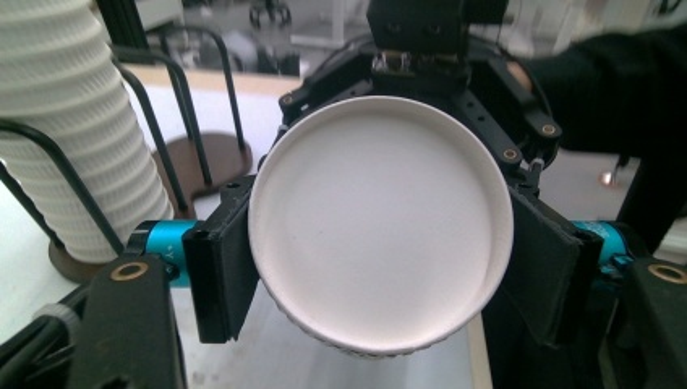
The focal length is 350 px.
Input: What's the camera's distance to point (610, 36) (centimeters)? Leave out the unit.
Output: 28.1
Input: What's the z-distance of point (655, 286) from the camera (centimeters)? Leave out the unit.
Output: 6.1
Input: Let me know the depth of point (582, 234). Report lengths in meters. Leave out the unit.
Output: 0.072
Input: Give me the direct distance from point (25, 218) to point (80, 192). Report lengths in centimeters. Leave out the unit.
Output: 16.2
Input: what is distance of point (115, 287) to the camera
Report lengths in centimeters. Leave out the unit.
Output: 6.1
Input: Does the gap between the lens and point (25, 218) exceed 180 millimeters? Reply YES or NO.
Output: YES.
